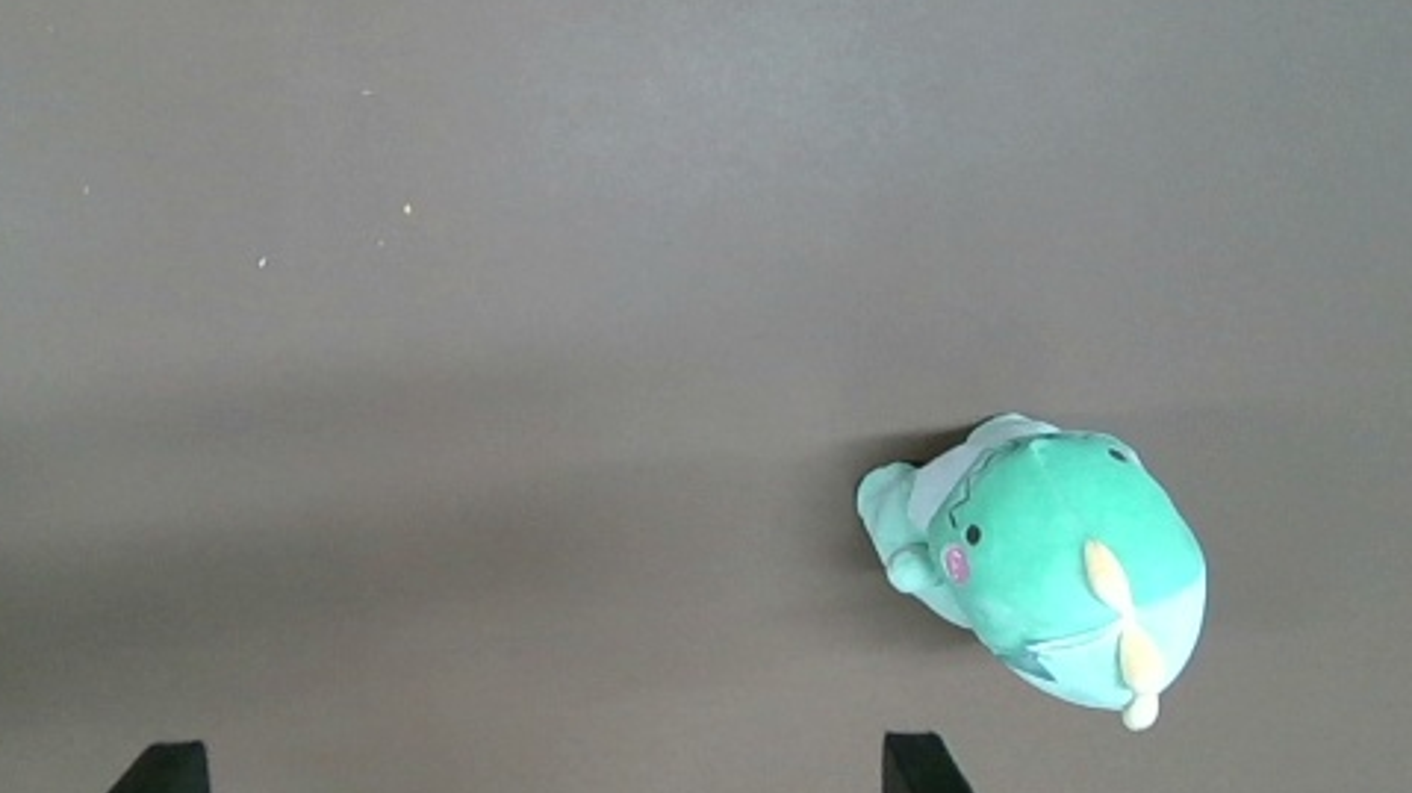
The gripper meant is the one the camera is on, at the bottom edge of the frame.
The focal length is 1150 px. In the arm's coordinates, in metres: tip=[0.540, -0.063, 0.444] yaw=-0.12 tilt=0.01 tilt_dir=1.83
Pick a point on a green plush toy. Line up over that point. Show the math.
Green plush toy: pixel (1039, 538)
Spot straight below the gripper: (597, 368)
Offset right in the picture ~ 0.173 m
Offset up in the picture ~ -0.046 m
Picture right, in the arm's axes = (cos(yaw), sin(yaw)) = (cos(-0.12), sin(-0.12)) = (0.993, -0.120)
Picture up, in the arm's axes = (-sin(yaw), cos(yaw)) = (0.120, 0.993)
Move = offset right * picture right + offset up * picture up = 0.173 * (0.993, -0.120) + (-0.046) * (0.120, 0.993) = (0.166, -0.066) m
Target = tip + move = (0.540, -0.063) + (0.166, -0.066) = (0.706, -0.129) m
Length of the move = sqrt(0.166**2 + (-0.066)**2) = 0.179 m
Lined up to begin with (within 0.02 m)? 0.179 >= 0.02, so no
